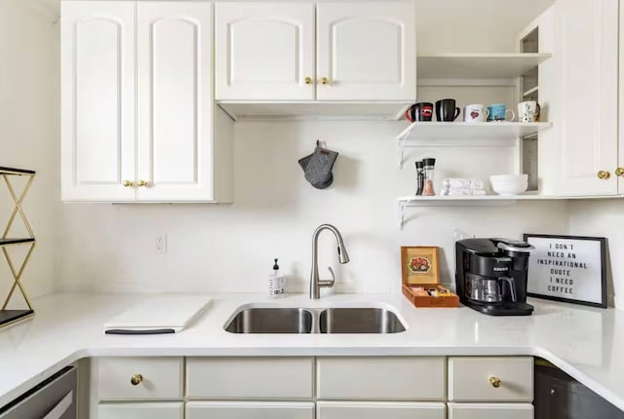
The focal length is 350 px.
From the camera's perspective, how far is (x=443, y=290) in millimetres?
1713

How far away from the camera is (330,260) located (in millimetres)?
1890

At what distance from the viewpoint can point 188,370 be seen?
1.21 metres

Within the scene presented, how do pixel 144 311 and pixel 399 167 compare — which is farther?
pixel 399 167

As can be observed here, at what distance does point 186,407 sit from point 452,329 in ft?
3.31

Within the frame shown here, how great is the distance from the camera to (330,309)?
5.56ft

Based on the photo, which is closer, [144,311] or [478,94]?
[144,311]

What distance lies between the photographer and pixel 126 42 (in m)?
1.54

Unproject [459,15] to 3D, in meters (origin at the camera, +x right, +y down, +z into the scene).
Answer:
(0.81, -1.07, 1.90)

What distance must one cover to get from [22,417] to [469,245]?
5.66ft

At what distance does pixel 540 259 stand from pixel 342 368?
1260 mm

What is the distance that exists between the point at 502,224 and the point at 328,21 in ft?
4.51

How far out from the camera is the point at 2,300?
1.61m

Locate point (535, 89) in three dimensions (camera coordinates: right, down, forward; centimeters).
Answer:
(111, -60, 172)

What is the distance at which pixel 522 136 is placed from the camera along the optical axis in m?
1.81

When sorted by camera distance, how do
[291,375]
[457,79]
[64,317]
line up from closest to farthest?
[291,375]
[64,317]
[457,79]

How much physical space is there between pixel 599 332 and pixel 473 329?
17.9 inches

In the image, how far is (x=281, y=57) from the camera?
5.04 ft

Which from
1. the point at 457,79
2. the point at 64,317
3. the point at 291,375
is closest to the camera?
the point at 291,375

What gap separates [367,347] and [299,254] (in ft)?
2.59

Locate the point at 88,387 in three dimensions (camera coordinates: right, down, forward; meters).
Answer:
(-0.78, 0.62, 1.20)

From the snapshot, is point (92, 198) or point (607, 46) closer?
point (607, 46)

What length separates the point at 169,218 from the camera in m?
1.90
